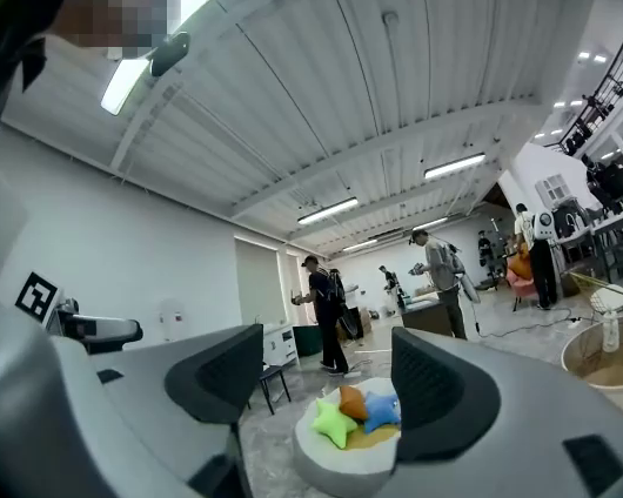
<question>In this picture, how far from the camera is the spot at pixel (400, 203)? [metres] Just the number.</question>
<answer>3.53</answer>
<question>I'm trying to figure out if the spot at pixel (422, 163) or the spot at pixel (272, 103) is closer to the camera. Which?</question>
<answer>spot at pixel (272, 103)</answer>
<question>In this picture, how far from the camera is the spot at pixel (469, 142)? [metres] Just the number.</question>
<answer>2.05</answer>
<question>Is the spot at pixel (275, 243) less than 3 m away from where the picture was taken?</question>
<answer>No.</answer>
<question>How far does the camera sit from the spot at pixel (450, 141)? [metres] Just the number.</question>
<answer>2.08</answer>
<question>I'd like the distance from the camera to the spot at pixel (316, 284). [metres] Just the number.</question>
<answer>2.12</answer>
